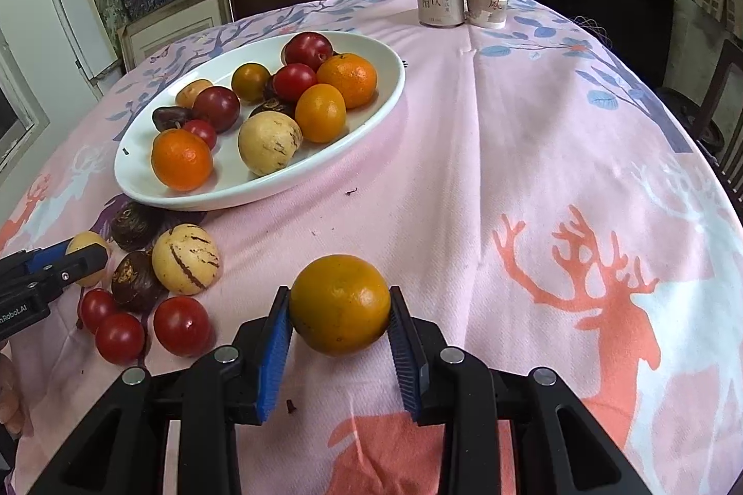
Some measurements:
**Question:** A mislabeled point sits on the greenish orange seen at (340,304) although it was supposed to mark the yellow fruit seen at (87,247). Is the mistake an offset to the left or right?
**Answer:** Right

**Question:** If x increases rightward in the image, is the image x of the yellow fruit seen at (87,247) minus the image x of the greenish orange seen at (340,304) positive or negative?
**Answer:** Negative

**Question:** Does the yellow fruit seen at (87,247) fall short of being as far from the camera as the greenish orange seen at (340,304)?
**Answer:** No

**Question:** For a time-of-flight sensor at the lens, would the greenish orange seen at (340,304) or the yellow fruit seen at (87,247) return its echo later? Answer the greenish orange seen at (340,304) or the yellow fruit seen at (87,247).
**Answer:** The yellow fruit

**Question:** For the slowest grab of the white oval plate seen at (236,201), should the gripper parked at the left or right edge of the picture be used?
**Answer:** Right

